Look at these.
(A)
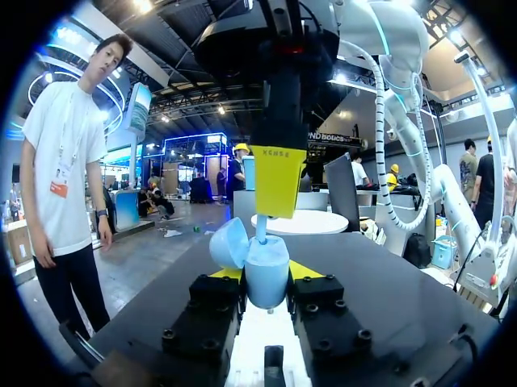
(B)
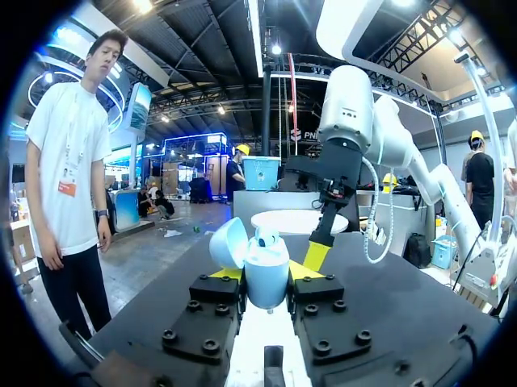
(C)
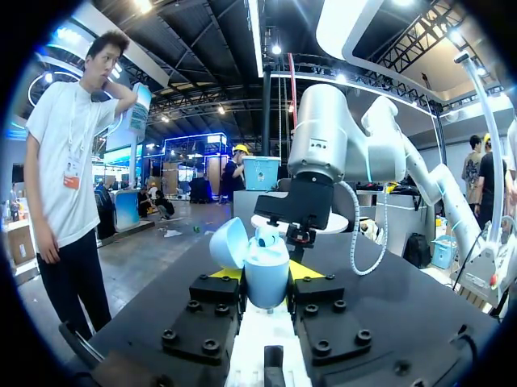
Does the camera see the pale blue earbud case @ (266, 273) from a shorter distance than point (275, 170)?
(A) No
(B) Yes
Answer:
B
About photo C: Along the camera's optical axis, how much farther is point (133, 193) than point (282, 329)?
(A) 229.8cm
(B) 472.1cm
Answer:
A
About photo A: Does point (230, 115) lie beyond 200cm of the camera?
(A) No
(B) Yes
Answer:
B
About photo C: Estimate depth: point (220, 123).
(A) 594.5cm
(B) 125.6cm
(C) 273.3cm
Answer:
A
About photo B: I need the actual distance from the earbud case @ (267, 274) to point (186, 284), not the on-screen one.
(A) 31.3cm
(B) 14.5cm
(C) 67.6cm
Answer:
A
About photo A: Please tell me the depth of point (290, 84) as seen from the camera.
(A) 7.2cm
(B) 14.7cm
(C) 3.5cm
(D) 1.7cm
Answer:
A
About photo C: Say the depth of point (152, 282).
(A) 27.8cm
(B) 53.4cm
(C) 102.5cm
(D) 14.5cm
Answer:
A
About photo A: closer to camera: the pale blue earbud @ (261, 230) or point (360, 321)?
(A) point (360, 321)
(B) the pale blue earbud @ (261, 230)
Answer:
B
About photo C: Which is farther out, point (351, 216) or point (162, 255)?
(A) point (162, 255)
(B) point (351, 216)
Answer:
A
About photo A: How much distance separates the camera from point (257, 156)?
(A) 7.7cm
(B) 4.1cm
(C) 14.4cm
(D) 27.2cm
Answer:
A
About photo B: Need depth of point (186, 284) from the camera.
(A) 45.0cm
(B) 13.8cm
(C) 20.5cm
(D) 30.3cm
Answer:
D
